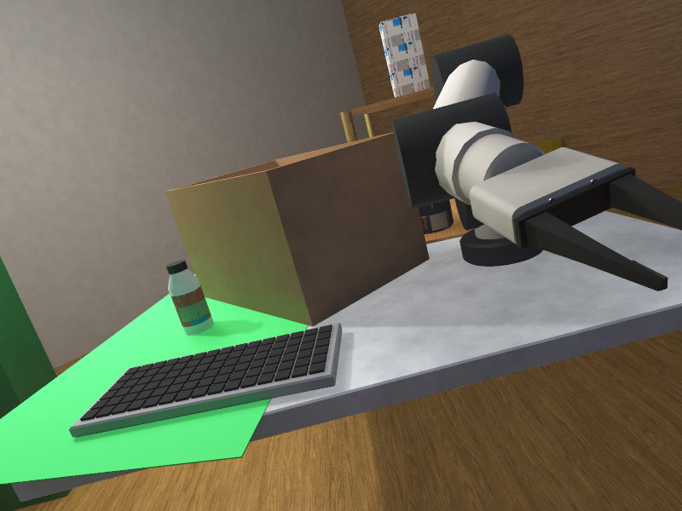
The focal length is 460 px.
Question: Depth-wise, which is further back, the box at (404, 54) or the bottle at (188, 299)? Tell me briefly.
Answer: The box, it's more distant.

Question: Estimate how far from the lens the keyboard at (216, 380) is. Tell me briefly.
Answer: It's 516 millimeters away.

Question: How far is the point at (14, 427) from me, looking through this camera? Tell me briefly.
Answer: Around 576 millimeters.

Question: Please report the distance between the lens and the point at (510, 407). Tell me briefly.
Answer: That's 1418 millimeters.

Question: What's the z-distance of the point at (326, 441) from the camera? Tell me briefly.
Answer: Approximately 1490 millimeters.

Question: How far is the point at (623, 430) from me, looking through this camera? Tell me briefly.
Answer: 1216 millimeters.

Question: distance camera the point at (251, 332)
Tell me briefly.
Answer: Close to 675 millimeters.

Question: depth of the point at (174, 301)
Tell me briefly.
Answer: Maybe 721 millimeters.

